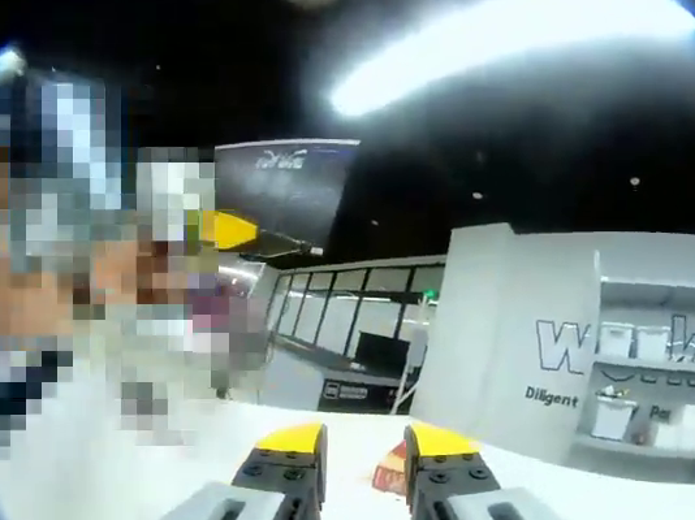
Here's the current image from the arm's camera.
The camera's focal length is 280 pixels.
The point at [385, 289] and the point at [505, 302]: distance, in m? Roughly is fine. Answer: 2.3 m.
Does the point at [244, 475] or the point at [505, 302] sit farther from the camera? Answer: The point at [505, 302].
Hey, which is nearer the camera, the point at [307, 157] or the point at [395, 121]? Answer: The point at [307, 157].
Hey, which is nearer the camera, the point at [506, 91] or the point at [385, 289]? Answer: The point at [506, 91].
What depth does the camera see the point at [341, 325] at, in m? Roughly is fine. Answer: 4.9 m.
